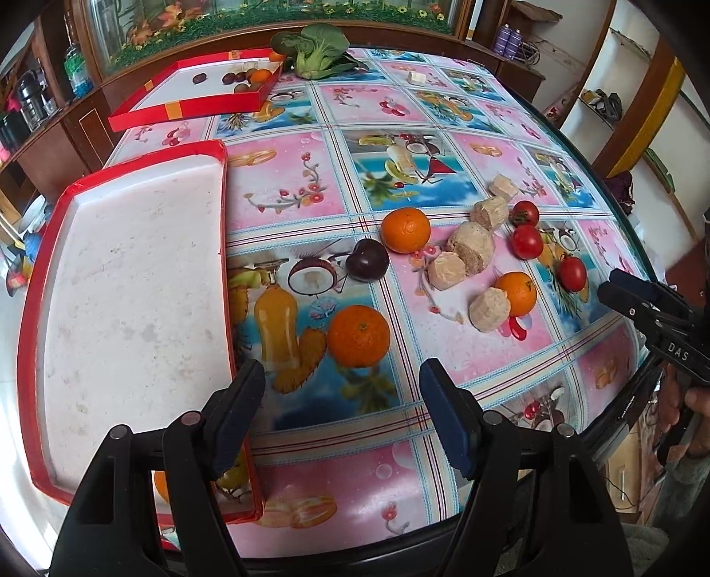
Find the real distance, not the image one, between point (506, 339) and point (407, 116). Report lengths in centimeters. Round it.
30
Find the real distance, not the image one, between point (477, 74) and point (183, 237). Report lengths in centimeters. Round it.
70
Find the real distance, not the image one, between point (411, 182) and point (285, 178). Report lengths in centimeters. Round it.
12
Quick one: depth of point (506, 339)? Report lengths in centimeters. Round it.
18
